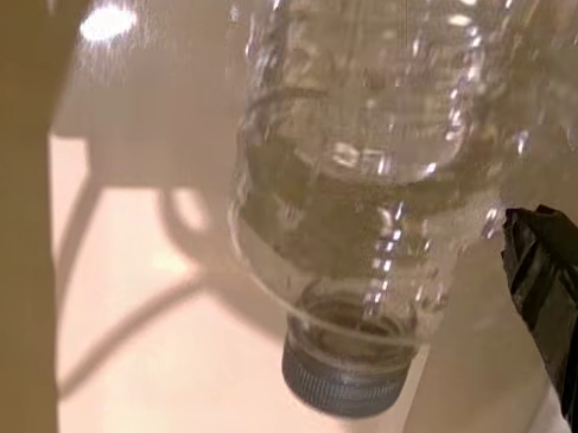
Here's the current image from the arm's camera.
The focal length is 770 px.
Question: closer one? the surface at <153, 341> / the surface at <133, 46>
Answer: the surface at <133, 46>

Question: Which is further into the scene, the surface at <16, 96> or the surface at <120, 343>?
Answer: the surface at <120, 343>

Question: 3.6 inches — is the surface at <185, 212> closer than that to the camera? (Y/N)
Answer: N

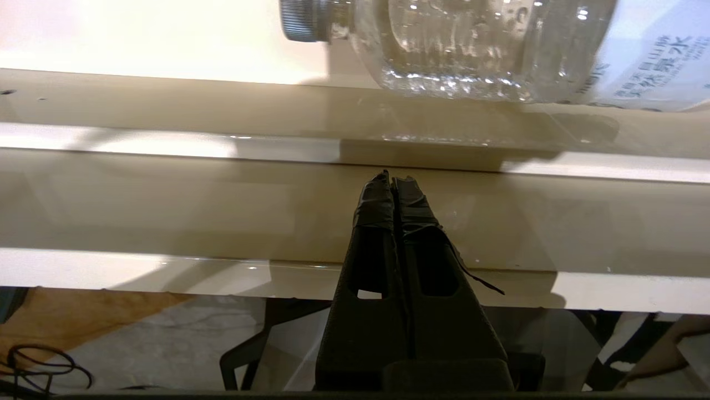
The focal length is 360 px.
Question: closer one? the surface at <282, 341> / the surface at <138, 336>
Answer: the surface at <282, 341>

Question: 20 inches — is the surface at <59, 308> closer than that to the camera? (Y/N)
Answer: N

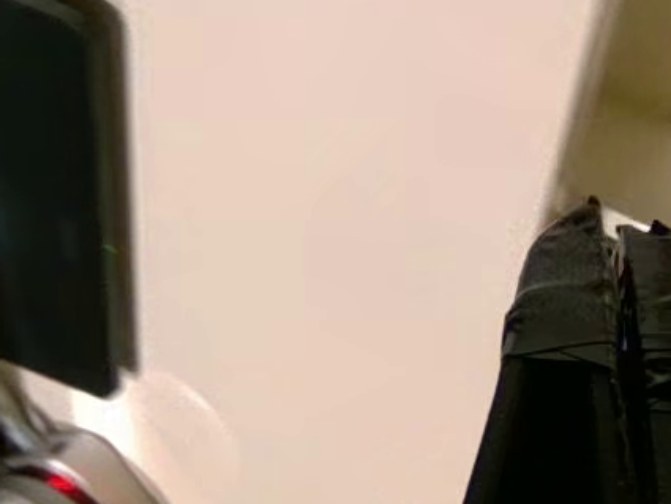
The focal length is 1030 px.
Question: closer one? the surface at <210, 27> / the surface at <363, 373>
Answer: the surface at <210, 27>

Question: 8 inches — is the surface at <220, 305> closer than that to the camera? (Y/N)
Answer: N

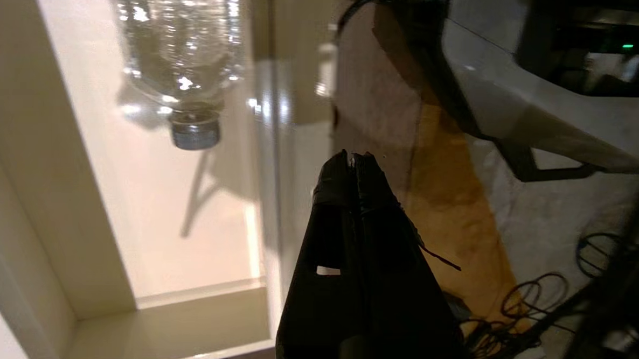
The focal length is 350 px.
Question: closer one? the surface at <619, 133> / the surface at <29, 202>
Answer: the surface at <29, 202>

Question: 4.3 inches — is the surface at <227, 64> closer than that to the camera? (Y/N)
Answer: N

